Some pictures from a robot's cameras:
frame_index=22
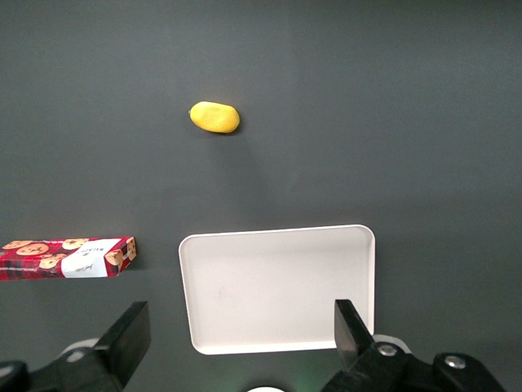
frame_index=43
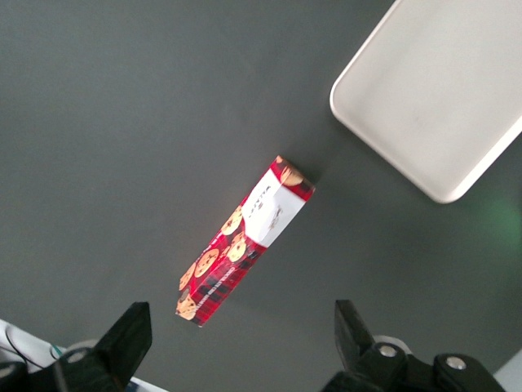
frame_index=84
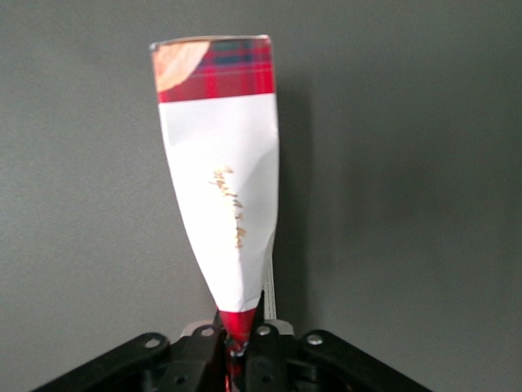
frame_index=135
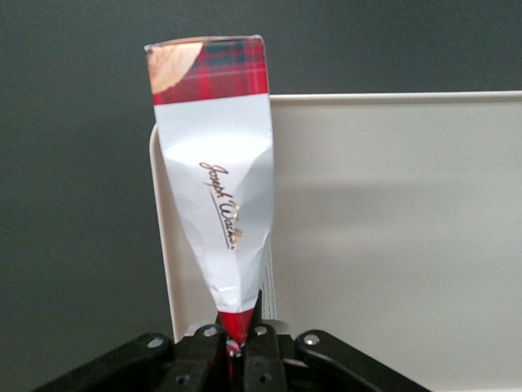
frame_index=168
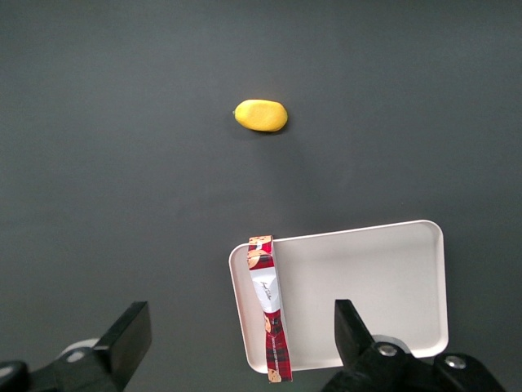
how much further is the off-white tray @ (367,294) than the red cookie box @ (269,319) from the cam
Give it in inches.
3.5 inches
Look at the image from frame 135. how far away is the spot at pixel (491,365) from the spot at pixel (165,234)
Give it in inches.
12.2 inches
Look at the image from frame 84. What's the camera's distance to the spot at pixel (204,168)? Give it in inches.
4.3 inches
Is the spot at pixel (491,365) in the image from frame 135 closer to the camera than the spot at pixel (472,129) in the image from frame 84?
no
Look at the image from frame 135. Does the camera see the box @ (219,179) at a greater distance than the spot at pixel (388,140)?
no
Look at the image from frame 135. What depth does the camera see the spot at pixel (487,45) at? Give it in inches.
8.2 inches
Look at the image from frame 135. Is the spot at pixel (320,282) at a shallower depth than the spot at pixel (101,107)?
no
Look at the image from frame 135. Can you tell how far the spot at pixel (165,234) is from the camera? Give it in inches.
9.1 inches
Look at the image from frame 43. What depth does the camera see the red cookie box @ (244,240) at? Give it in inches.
15.7 inches
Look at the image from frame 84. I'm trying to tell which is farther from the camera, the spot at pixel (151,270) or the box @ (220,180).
the spot at pixel (151,270)
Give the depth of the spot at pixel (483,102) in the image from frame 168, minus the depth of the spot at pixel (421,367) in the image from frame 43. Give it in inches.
16.3 inches
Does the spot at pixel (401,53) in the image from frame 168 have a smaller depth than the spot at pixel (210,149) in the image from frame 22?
yes
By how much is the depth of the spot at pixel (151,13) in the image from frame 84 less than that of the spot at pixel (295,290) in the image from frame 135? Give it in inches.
2.7 inches
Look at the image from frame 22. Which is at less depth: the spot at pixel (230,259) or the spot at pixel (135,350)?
the spot at pixel (135,350)
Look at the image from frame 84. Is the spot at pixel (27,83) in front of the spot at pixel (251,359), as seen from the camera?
no
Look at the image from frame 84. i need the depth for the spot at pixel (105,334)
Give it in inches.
8.6 inches
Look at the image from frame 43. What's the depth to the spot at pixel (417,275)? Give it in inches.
21.4 inches
